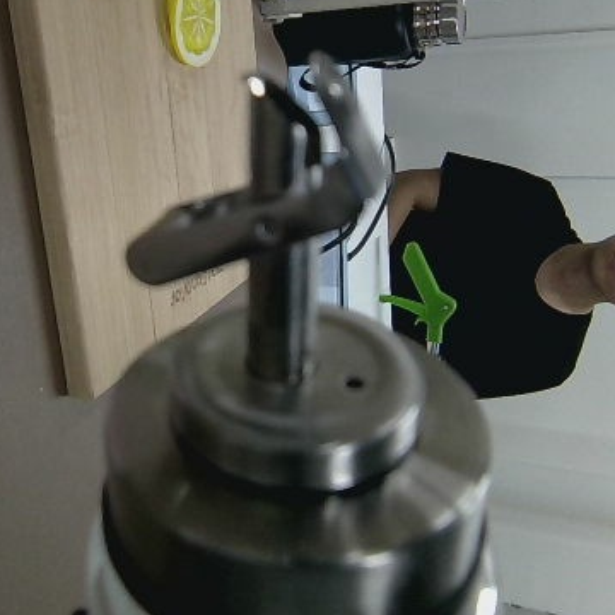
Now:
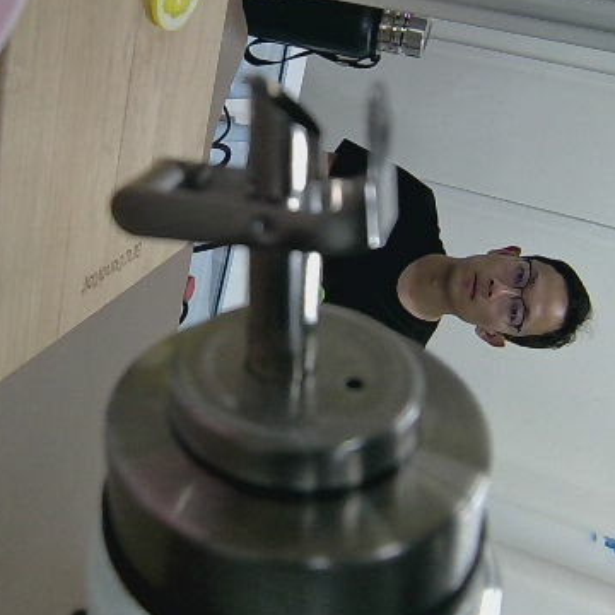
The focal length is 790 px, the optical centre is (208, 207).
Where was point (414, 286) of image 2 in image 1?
[556, 281]
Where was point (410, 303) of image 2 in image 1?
[557, 300]
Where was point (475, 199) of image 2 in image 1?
[604, 183]
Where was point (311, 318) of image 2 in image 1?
moved
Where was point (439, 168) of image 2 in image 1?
[559, 161]
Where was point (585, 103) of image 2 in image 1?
out of view
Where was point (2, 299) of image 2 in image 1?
[95, 313]
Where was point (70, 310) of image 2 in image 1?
[164, 321]
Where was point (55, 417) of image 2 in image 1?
hidden
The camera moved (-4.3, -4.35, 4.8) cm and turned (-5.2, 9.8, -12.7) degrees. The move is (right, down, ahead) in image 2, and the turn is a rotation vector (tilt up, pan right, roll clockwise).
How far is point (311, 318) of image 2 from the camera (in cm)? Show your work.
In image 1: it moved, so can't triangulate
Depth ~ 17.9 cm
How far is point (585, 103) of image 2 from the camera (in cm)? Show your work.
In image 1: out of view, so can't triangulate
Depth ~ 220.8 cm
